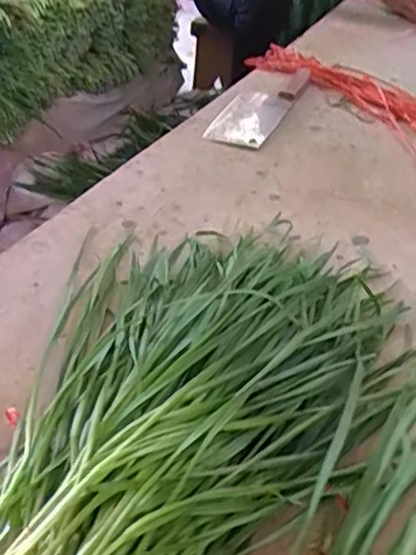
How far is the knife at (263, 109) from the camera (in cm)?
99.4
